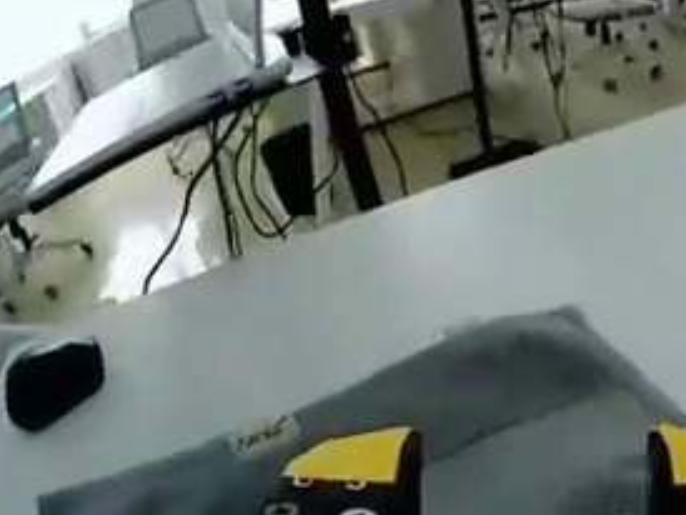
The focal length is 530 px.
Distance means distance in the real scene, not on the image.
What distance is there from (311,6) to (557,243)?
398mm

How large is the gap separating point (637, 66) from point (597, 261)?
9.690ft

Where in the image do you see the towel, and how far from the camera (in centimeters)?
[509, 416], 23.4 centimeters

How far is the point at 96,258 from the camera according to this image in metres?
2.557

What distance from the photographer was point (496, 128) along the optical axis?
2.344 meters

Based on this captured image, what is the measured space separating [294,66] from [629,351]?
0.392 meters

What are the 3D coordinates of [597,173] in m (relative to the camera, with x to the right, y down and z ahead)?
(0.198, -0.066, 0.380)

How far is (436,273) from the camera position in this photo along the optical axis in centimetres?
34.3

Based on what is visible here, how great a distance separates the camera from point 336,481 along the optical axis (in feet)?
0.299

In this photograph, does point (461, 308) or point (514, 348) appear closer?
point (514, 348)

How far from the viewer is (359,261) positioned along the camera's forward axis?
0.384 m

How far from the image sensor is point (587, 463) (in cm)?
20.0

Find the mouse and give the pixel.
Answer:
[56, 378]

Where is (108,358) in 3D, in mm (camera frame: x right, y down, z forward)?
(-188, 80, 383)

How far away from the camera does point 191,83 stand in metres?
0.491

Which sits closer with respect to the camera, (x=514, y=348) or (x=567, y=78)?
(x=514, y=348)

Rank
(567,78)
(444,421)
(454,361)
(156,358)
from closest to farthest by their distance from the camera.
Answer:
(444,421) < (454,361) < (156,358) < (567,78)

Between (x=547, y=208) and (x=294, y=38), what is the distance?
0.359 m

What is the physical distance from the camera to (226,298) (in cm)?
39.7
